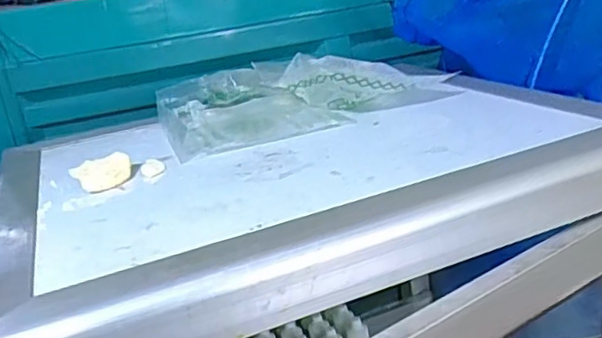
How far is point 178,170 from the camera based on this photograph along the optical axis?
1.163 feet

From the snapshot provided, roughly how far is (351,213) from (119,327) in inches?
4.19

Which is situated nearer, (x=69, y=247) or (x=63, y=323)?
(x=63, y=323)

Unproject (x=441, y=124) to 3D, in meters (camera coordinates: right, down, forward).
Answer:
(0.087, -0.028, 0.372)

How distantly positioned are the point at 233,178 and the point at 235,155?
40mm

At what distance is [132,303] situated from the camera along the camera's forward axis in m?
0.221

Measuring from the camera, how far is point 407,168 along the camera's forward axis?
304 mm

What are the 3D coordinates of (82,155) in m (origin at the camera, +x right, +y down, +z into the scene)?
(-0.151, -0.010, 0.413)

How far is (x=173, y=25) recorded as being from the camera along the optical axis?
54.5 centimetres

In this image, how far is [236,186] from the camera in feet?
1.037

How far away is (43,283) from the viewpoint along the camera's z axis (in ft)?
0.786

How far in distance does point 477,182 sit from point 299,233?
9.1 centimetres

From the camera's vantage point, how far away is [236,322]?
0.757 ft

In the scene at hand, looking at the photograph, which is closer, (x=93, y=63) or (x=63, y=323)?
(x=63, y=323)

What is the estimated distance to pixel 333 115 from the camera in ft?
1.370

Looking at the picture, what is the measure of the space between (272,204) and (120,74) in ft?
1.050

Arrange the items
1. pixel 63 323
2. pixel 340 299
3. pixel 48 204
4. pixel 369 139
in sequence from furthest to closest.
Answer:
pixel 369 139 → pixel 48 204 → pixel 340 299 → pixel 63 323

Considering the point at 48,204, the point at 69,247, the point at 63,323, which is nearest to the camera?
the point at 63,323

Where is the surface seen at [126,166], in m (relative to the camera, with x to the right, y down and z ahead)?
(-0.103, -0.001, 0.352)

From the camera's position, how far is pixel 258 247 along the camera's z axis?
24.3 centimetres

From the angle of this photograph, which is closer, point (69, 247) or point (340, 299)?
point (340, 299)

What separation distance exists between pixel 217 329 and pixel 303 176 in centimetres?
10.9

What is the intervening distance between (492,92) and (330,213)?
22.1 cm
